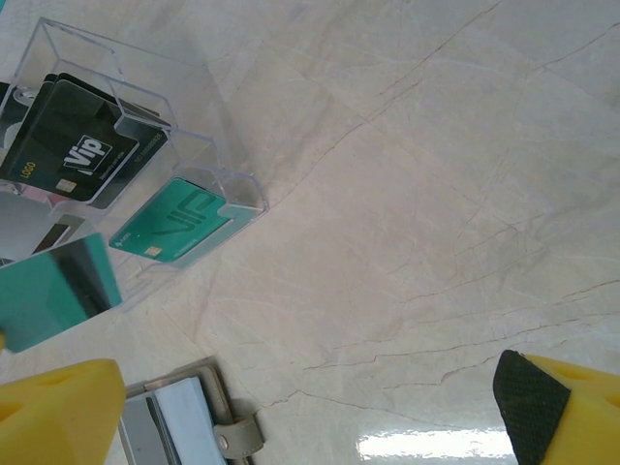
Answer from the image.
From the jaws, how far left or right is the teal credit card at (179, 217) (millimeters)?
left by 77 millimeters

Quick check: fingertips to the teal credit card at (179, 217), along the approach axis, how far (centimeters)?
~14.0 centimeters

